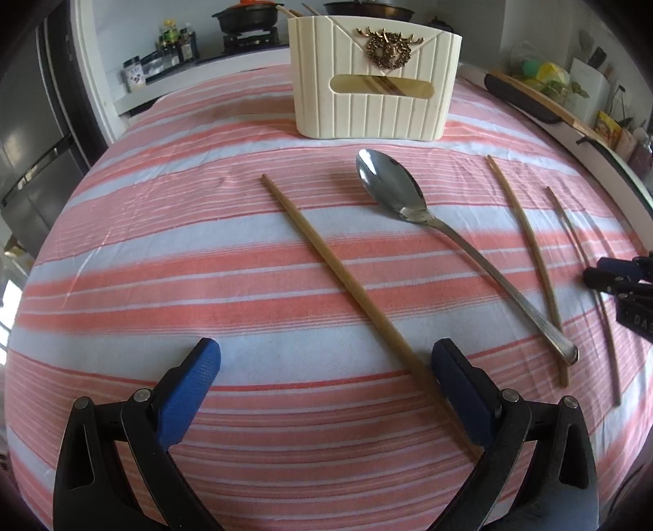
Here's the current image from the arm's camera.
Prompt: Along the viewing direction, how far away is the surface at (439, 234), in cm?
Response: That's 14.7 centimetres.

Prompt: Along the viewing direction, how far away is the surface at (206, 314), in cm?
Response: That's 12.0 centimetres.

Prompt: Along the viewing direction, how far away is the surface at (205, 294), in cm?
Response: That's 12.6 centimetres.

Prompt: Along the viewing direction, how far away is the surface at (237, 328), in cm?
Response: That's 11.5 centimetres.

